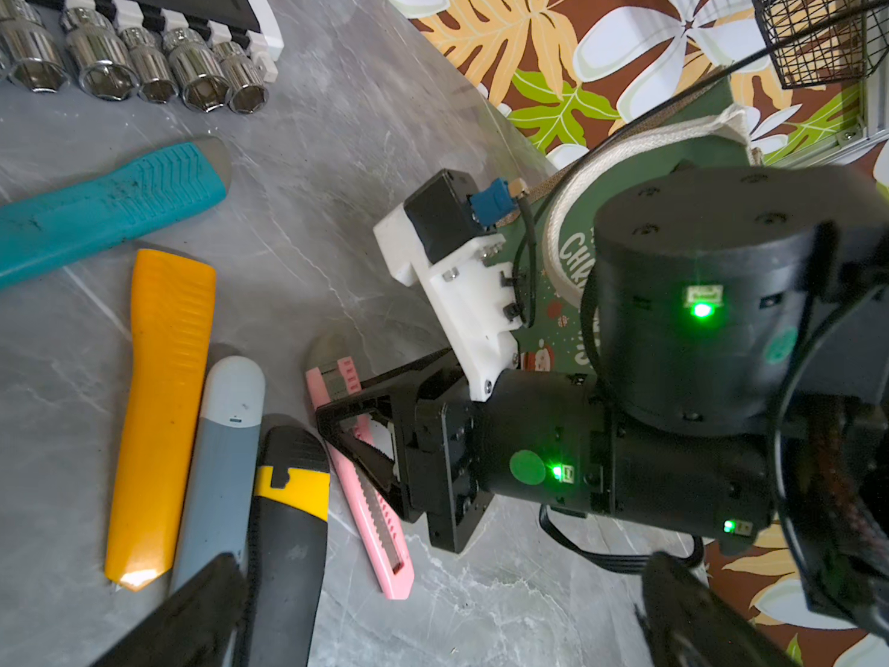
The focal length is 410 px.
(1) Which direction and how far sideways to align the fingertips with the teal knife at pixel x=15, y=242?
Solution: About 170 mm to the left.
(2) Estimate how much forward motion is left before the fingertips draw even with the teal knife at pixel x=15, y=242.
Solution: Approximately 100 mm.
